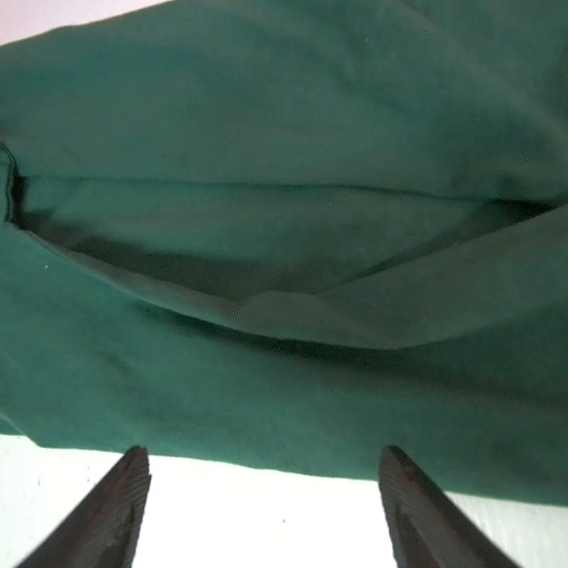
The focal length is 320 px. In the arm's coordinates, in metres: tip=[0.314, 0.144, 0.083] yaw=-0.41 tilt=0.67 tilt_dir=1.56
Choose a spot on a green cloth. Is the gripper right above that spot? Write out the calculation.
Green cloth: pixel (288, 235)
Going straight down, the gripper lands at: (293, 415)
Gap right in the picture: about -0.002 m
Gap up in the picture: about 0.083 m
Picture right, in the arm's axes = (cos(yaw), sin(yaw)) = (cos(-0.41), sin(-0.41)) = (0.917, -0.399)
Picture up, in the arm's axes = (-sin(yaw), cos(yaw)) = (0.399, 0.917)
Move = gap right * picture right + gap up * picture up = -0.002 * (0.917, -0.399) + 0.083 * (0.399, 0.917) = (0.031, 0.077) m
Goal = tip + move = (0.314, 0.144) + (0.031, 0.077) = (0.345, 0.221) m
Length of the move = sqrt(0.031^2 + 0.077^2) = 0.083 m
Lined up (within 0.02 m)? 0.083 >= 0.02, so no
